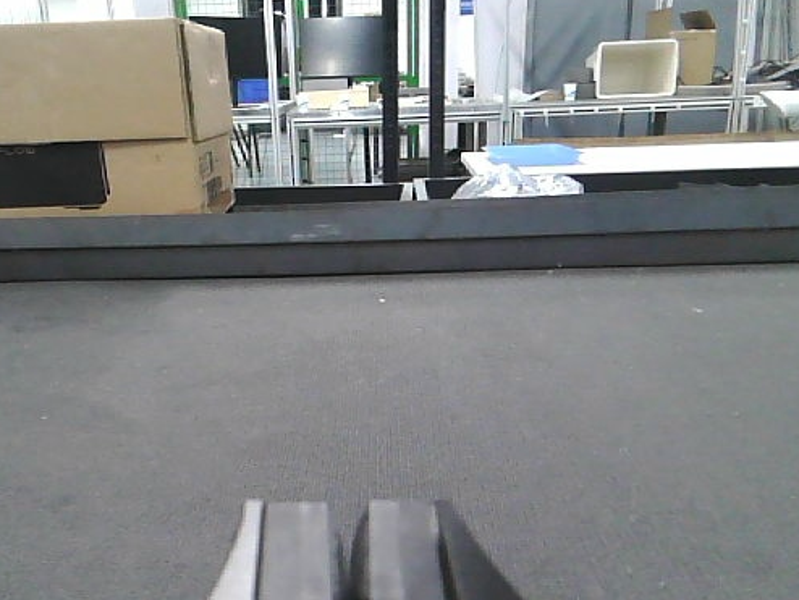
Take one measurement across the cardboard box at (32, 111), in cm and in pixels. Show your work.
Actual span ≈ 20.6 cm
Opposite edges: (29, 24), (36, 213)
Span in pixels = √((36 - 29)² + (213 - 24)²) = 189 px
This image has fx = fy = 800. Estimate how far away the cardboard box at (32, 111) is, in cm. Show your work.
Distance = focal length · actual span / span in pixels = 800 · 20.6 / 189 = 87.2 cm
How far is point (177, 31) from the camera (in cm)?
87.7
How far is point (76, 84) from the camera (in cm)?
88.8
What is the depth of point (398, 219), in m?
0.890
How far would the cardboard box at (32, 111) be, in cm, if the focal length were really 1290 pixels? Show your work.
Distance = focal length · actual span / span in pixels = 1290 · 20.6 / 189 = 140.6 cm
